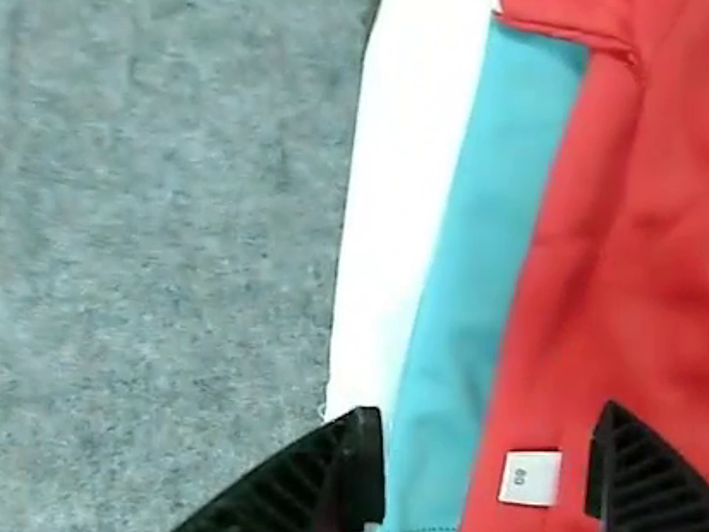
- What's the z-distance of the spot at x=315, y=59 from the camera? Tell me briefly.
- The spot at x=315, y=59 lies at roughly 251 mm from the camera.
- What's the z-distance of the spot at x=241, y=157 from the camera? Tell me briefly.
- The spot at x=241, y=157 lies at roughly 251 mm from the camera.
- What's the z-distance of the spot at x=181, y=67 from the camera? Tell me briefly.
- The spot at x=181, y=67 lies at roughly 252 mm from the camera.
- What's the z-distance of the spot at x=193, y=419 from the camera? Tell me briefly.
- The spot at x=193, y=419 lies at roughly 243 mm from the camera.
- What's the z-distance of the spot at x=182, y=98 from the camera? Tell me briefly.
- The spot at x=182, y=98 lies at roughly 252 mm from the camera.
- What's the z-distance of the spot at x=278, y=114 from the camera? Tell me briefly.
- The spot at x=278, y=114 lies at roughly 251 mm from the camera.
